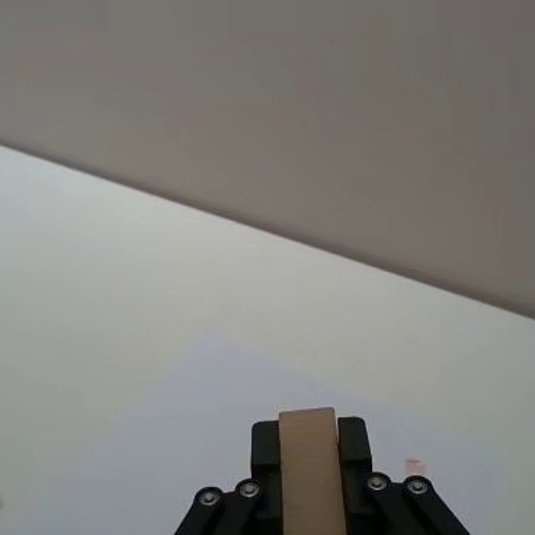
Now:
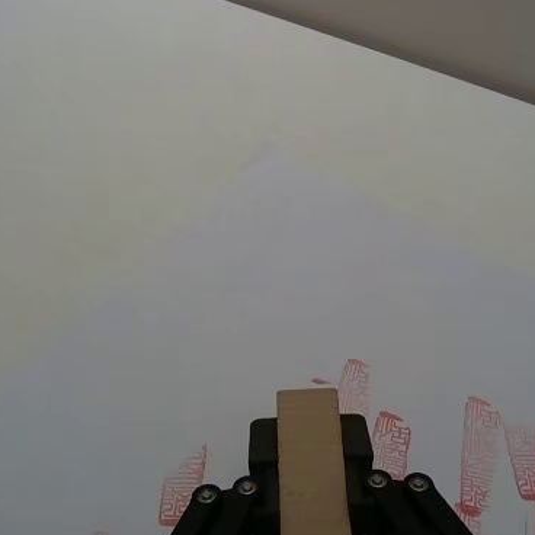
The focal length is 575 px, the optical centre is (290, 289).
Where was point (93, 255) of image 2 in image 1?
[99, 413]
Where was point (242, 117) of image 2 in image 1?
[198, 307]
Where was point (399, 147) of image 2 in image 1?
[307, 324]
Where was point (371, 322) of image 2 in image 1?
hidden
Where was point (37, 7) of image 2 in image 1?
[49, 228]
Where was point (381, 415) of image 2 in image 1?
hidden
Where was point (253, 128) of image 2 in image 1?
[207, 315]
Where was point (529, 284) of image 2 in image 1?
[392, 417]
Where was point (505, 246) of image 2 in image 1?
[377, 392]
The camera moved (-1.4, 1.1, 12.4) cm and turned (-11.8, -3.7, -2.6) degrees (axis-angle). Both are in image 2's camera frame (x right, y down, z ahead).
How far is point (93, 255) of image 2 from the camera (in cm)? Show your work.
In image 1: (99, 413)
Lens distortion: small
Corrected for the turn = (99, 413) rotated by (11.8, 3.7, 2.6) degrees = (140, 284)
Parallax in x = 140 - 93 = 47 px
Pixels from centre = 140 - 290 = -150 px
Depth = (focal length * move right - pixels from centre * move ahead) / parallax = (575 * (-1.4) - (-150) * 12.4) / 47 = (-805 - (-1860)) / 47 = 1055 / 47 = 22.4 cm
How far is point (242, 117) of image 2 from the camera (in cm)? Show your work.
In image 1: (198, 307)
Lens distortion: small
Corrected for the turn = (198, 307) rotated by (11.8, 3.7, 2.6) degrees = (237, 184)
Parallax in y = 184 - 117 = 67 px
Pixels from centre = 184 - 289 = -105 px
Depth = (focal length * move down - pixels from centre * move ahead) / parallax = (575 * 1.1 - (-105) * 12.4) / 67 = (632.5 - (-1302)) / 67 = 1934.5 / 67 = 28.9 cm
